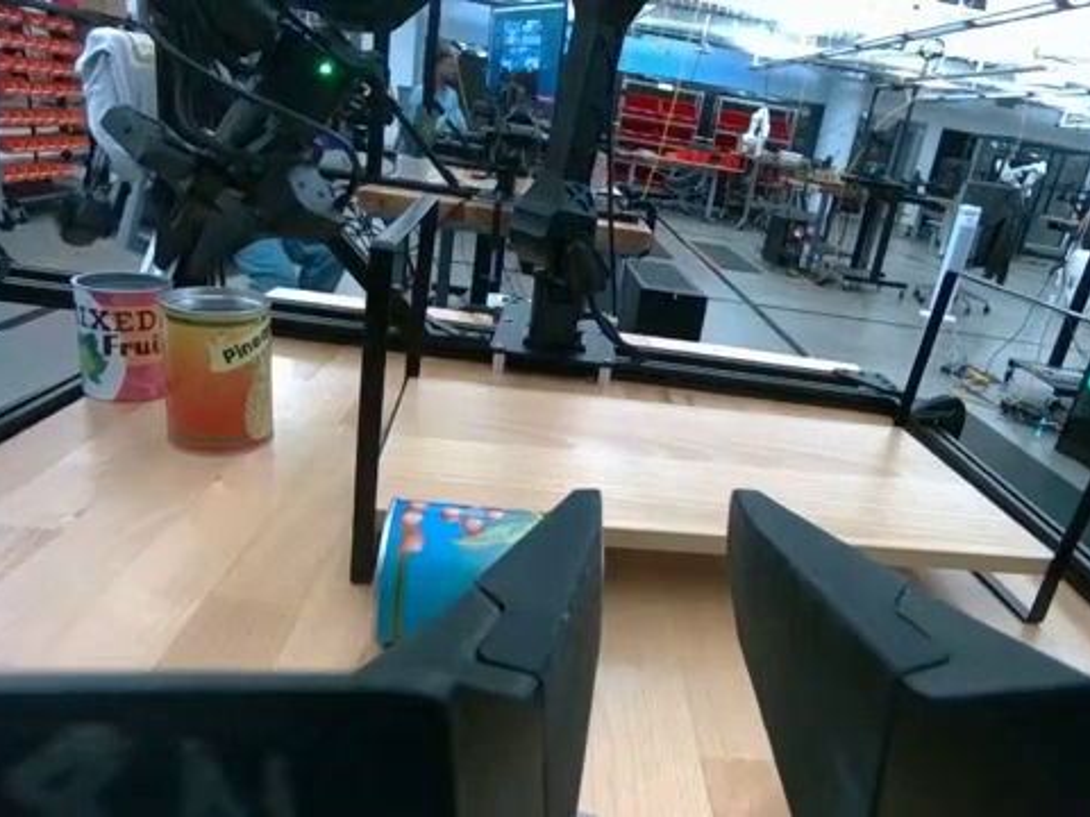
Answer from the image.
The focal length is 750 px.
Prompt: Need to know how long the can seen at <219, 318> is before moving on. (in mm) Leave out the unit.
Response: 106

